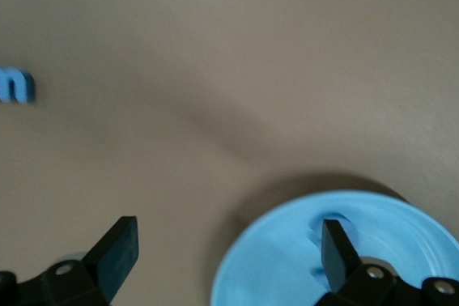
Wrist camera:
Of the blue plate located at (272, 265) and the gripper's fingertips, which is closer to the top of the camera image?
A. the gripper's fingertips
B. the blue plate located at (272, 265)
A.
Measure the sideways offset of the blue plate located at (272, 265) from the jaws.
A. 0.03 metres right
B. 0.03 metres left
A.
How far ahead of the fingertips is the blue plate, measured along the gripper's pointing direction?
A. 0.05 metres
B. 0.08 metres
B.
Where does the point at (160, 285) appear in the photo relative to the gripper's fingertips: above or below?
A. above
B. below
B.
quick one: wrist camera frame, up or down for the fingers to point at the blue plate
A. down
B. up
A.
